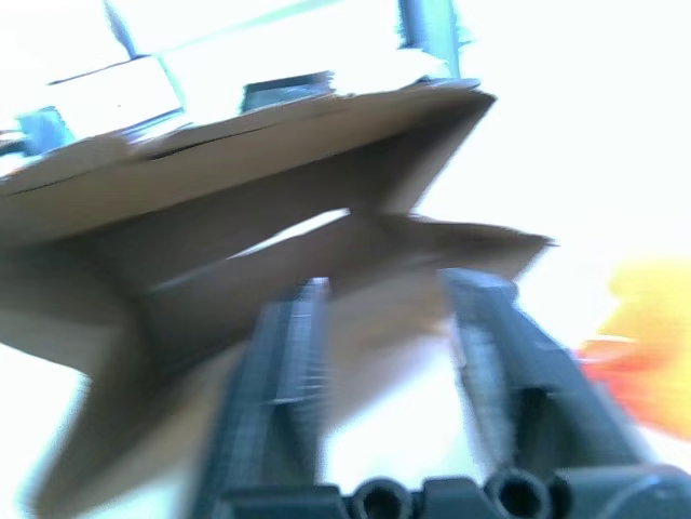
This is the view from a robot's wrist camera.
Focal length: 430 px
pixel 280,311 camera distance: 81 millimetres
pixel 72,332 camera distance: 169 millimetres
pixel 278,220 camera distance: 253 millimetres
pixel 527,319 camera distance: 75 millimetres
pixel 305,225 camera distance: 260 millimetres
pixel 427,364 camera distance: 183 millimetres
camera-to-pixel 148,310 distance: 228 millimetres
